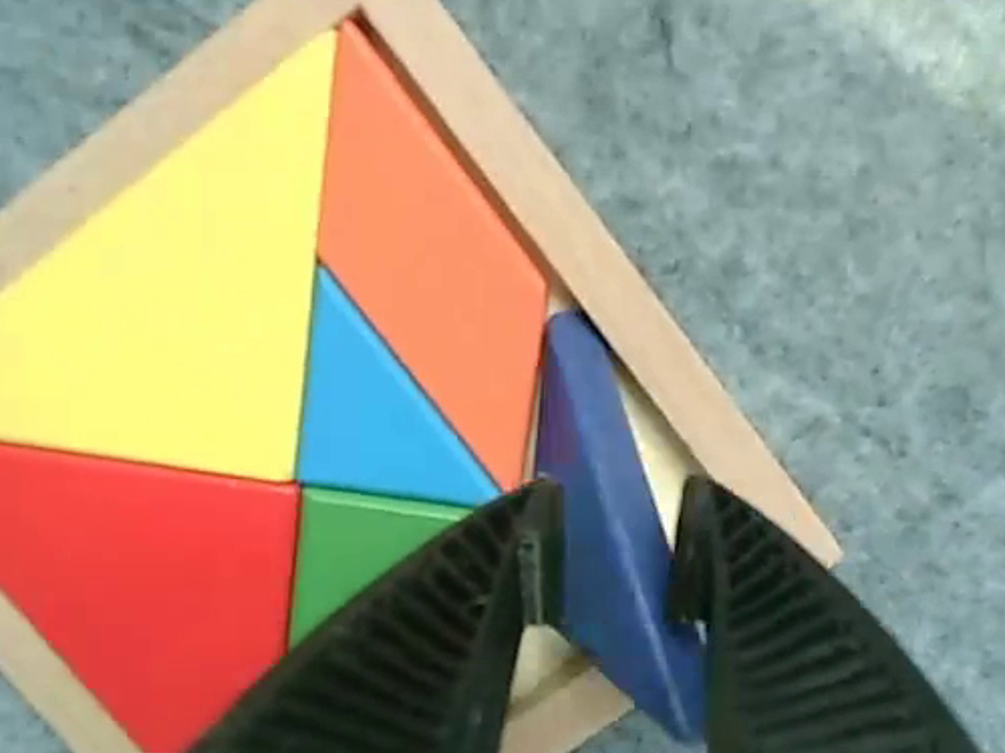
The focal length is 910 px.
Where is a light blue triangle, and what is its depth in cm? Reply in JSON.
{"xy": [379, 405], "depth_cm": 13.8}
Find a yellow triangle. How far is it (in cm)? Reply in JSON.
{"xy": [182, 284], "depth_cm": 13.4}
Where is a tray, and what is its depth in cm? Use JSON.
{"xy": [480, 135], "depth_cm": 13.4}
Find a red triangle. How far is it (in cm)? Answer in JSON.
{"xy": [119, 558], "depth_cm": 14.1}
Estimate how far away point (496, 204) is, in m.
0.139
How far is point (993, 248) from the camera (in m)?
0.145
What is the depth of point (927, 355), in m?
0.148
